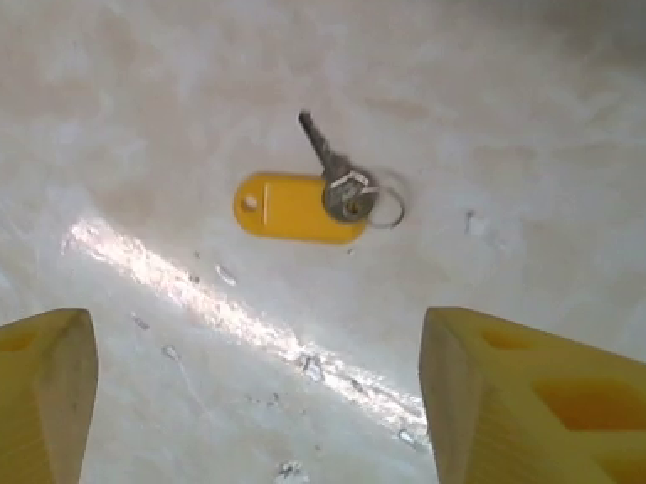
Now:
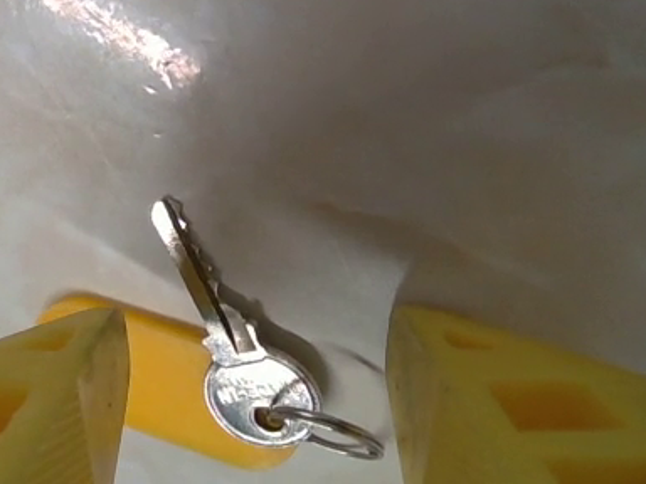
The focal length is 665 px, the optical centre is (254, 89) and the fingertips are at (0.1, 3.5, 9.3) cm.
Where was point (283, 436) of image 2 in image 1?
[360, 216]
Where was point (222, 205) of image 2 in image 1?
[329, 109]
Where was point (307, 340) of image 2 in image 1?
[369, 168]
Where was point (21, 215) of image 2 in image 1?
[231, 139]
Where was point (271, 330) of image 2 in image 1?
[353, 164]
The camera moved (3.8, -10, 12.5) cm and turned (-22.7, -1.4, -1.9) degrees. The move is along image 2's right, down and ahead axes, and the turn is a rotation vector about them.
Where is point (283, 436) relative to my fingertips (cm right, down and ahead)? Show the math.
Match in image 1: (360, 216)
Lens distortion: small
With the camera's turn undone = (360, 216) rotated by (22.7, 1.4, 1.9) degrees = (377, -47)
Shift in y = -47 - 436 = -483 px
Pixels from centre = -47 - 89 = -136 px
Depth = (focal length · move down - pixels from centre · move ahead) / shift = (665 · (-10) - (-136) · 12.5) / (-483) = (-6650 - (-1700)) / (-483) = -4950 / (-483) = 10.2 cm
Right of the camera = (x - centre x) · depth / focal length = (283 - 254) · 10.2 / 665 = 0.4 cm
Down from the camera = (y - centre y) · depth / focal length = (436 - 89) · 10.2 / 665 = 5.3 cm
From the fingertips = (right, down, depth) - fingertips = (0.4, 5.3, 10.2) - (0.1, 3.5, 9.3) = (0.3, 1.8, 0.9) cm
Between the fingers? no
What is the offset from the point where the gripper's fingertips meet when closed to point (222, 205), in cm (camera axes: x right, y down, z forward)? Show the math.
Match in image 1: (329, 109)
Lens distortion: small
With the camera's turn undone = (329, 109) rotated by (22.7, 1.4, 1.9) degrees = (355, -163)
Shift in y = -163 - 205 = -368 px
Pixels from centre = -163 - 89 = -252 px
Depth = (focal length · move down - pixels from centre · move ahead) / shift = (665 · (-10) - (-252) · 12.5) / (-368) = (-6650 - (-3150)) / (-368) = -3500 / (-368) = 9.5 cm
Right of the camera = (x - centre x) · depth / focal length = (222 - 254) · 9.5 / 665 = -0.5 cm
Down from the camera = (y - centre y) · depth / focal length = (205 - 89) · 9.5 / 665 = 1.7 cm
From the fingertips = (right, down, depth) - fingertips = (-0.5, 1.7, 9.5) - (0.1, 3.5, 9.3) = (-0.6, -1.8, 0.2) cm
Between the fingers? maybe
